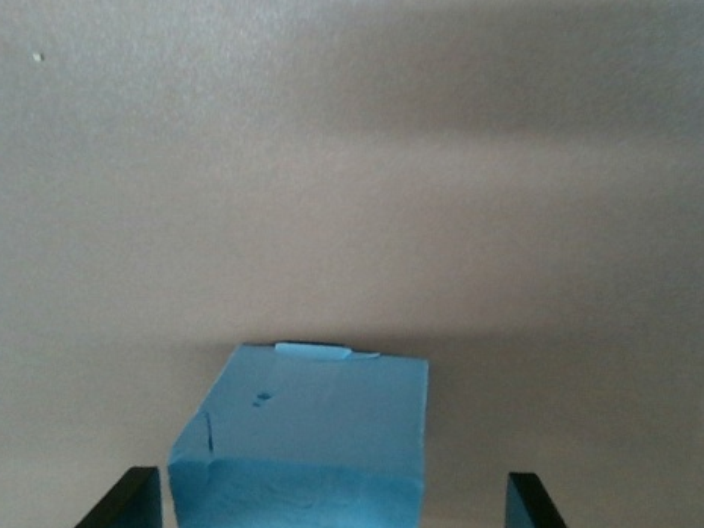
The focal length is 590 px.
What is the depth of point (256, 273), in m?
0.174
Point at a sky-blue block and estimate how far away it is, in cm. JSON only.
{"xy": [297, 460], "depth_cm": 12.7}
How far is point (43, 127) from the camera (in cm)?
16.4
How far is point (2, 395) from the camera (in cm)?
19.9
